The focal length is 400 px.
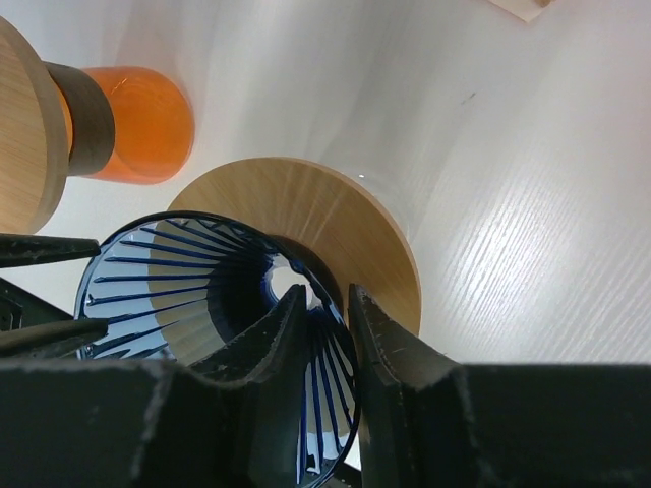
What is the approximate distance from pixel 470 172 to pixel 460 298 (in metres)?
0.09

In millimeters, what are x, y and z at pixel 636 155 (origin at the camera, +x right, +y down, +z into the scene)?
(186, -56, 238)

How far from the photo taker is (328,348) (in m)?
0.15

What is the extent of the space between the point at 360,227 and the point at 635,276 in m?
0.21

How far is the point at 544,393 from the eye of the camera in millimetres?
32

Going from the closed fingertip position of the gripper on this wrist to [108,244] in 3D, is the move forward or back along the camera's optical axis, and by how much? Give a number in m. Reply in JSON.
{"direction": "back", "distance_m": 0.029}

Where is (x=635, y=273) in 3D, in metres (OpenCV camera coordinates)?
(0.197, 0.017, 0.254)

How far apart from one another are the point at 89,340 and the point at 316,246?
81mm

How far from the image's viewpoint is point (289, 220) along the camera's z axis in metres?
0.15

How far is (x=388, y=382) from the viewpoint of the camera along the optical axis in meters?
0.06

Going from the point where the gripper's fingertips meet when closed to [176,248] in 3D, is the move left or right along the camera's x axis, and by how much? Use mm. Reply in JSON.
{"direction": "left", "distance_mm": 57}

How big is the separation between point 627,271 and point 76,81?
0.35 metres

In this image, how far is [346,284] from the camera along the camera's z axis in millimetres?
155

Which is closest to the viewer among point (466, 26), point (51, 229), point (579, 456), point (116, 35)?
point (579, 456)

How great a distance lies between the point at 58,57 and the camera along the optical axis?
0.33 meters

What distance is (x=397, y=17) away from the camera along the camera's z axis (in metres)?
0.26

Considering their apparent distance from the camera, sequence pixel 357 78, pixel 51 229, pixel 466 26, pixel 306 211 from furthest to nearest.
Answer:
pixel 51 229, pixel 357 78, pixel 466 26, pixel 306 211

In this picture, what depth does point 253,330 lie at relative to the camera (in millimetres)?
97

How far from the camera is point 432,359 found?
78mm

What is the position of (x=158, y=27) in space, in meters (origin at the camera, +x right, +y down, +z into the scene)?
(-0.131, -0.167, 0.299)

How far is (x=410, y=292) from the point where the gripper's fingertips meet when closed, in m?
0.03

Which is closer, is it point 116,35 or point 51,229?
point 116,35

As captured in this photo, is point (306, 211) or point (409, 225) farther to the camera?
point (409, 225)

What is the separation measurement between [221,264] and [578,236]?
22.7 centimetres

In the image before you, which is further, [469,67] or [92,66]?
[92,66]

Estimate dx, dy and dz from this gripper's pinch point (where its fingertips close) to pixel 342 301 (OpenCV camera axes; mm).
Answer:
(6, 4, 6)

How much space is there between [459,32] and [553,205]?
0.13 m
